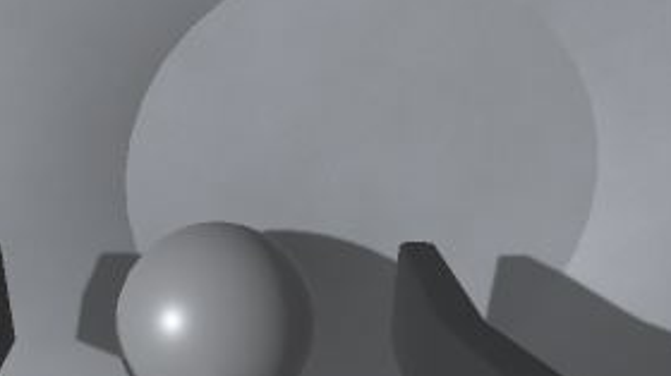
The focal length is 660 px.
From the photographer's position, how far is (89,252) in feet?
0.466

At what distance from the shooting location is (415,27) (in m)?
0.137

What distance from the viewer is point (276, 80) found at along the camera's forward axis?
0.137 metres

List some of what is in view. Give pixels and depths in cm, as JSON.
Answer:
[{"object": "plate", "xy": [377, 85], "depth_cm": 14.1}, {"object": "ball", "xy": [216, 324], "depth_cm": 11.3}]

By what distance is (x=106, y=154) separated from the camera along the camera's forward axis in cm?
13.6

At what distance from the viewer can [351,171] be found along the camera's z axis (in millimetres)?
148
